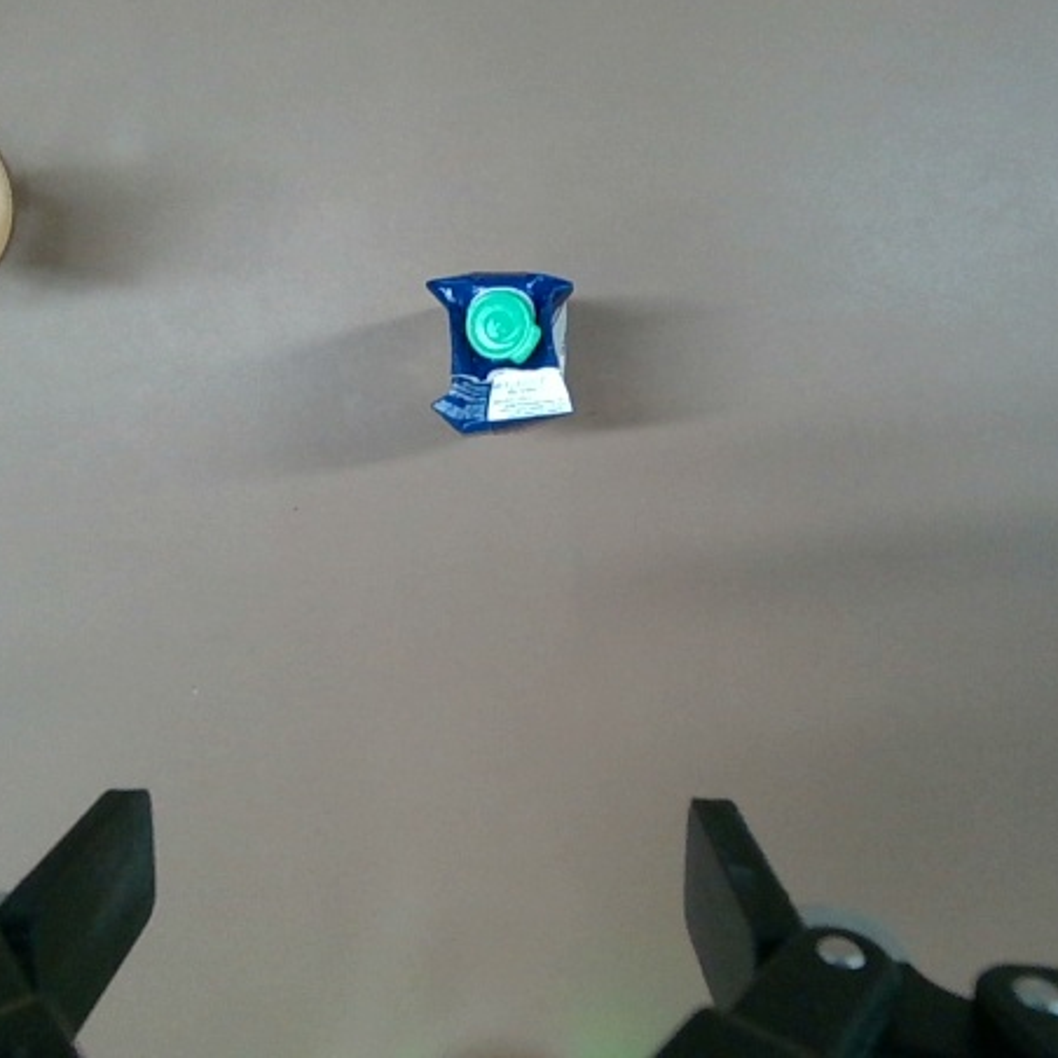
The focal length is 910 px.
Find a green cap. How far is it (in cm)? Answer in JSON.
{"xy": [504, 331], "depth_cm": 41.2}
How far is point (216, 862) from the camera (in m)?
0.675
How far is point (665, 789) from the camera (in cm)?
65.4
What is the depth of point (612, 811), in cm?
65.8
